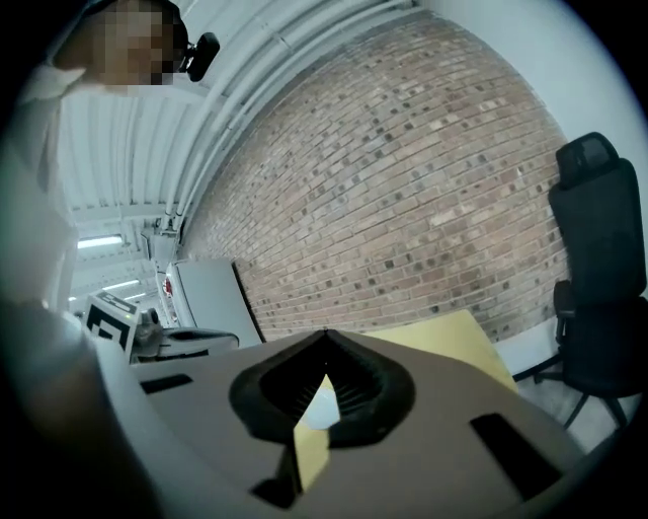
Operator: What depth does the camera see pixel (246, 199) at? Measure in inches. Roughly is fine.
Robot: 47
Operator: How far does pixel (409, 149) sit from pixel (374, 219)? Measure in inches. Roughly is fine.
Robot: 16
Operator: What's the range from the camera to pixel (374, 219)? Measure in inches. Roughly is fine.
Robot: 29
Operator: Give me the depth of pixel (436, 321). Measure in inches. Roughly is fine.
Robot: 19
